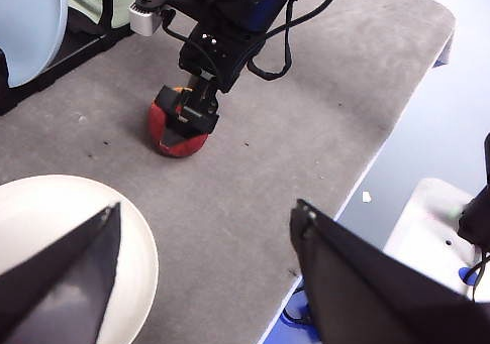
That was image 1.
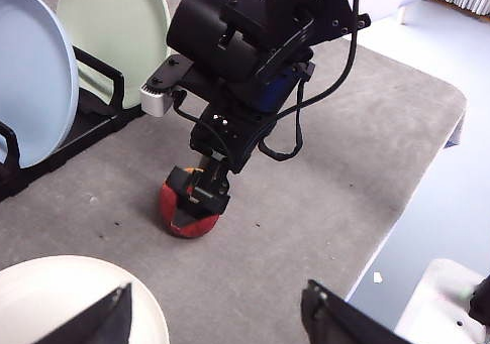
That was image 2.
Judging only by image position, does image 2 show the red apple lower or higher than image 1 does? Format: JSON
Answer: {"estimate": "lower"}
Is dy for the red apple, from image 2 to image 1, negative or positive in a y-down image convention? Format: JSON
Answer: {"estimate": "negative"}
